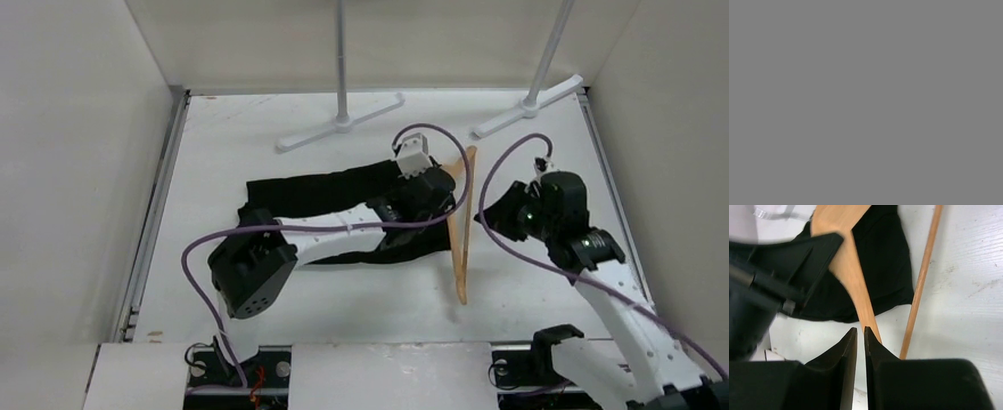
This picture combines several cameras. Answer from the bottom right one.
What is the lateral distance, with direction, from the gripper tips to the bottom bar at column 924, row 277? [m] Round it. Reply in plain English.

Centering the tool tip on the bottom bar at column 924, row 277 calls for a sideways translation of 0.10 metres to the right.

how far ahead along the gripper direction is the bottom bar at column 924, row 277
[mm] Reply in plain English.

The forward offset of the bottom bar at column 924, row 277 from the gripper's fingertips along the gripper's axis is 126 millimetres.

